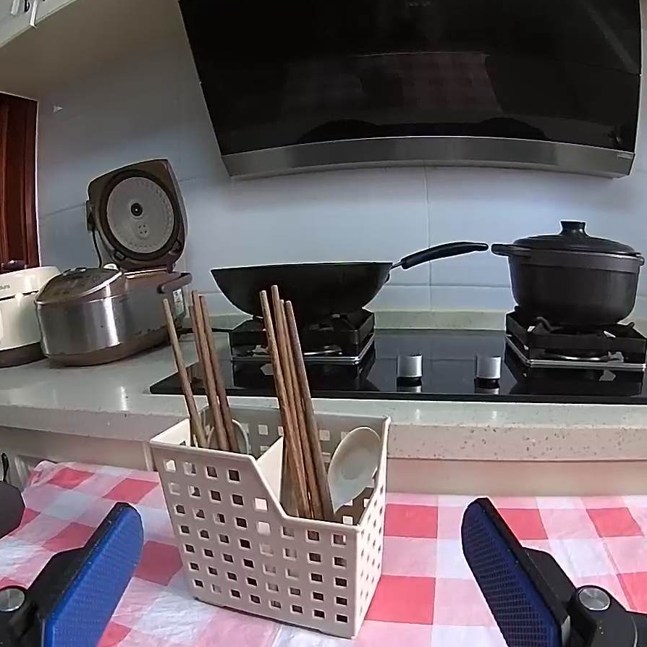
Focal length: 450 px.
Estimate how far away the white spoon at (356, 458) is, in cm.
33.9
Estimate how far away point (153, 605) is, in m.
0.33
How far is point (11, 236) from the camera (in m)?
1.17
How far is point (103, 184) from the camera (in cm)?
94.9
